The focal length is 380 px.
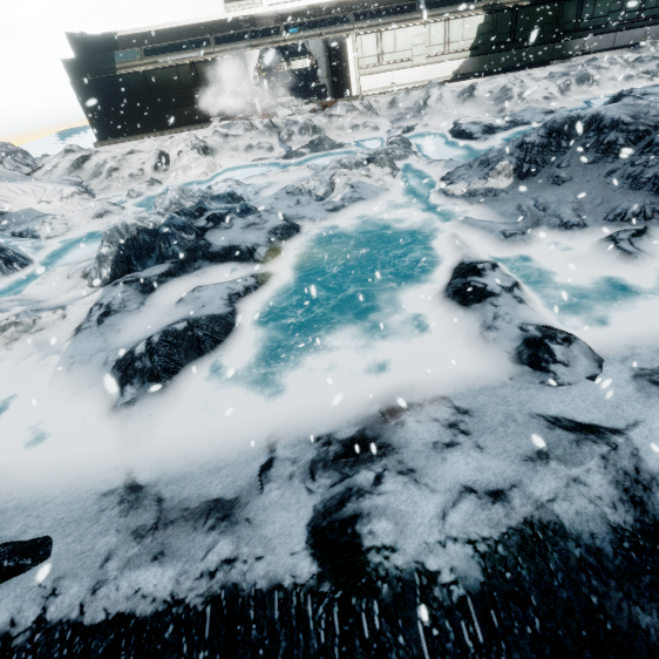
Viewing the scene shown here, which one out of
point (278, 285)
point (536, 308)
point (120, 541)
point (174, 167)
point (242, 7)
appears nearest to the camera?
point (120, 541)

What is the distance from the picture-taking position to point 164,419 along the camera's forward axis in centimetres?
505

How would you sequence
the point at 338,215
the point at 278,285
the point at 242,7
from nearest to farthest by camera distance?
1. the point at 278,285
2. the point at 338,215
3. the point at 242,7

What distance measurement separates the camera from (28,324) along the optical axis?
7.12m

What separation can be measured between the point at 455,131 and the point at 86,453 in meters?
15.6

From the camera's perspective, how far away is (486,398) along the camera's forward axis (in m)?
4.17

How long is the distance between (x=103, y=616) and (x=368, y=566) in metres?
2.11

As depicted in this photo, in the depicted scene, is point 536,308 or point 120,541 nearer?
point 120,541

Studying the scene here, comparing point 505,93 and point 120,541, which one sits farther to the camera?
point 505,93

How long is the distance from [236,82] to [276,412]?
20.8 metres

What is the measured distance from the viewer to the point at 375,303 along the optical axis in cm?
665

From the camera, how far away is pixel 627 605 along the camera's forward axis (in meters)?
2.44

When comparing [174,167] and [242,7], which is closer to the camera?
[174,167]

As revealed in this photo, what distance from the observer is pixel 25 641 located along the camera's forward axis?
3.02 m

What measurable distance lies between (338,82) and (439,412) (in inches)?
842

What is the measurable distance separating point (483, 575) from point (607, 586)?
819 millimetres

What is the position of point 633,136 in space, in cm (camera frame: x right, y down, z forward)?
(659, -417, 779)

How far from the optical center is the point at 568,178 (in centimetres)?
799

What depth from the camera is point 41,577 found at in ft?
11.0

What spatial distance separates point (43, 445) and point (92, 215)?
988cm

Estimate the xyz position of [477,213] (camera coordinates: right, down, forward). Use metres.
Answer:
(3.41, -2.65, 8.42)

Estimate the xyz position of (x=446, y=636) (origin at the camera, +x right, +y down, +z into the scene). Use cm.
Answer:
(78, 204, 251)

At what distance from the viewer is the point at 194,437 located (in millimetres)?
4701
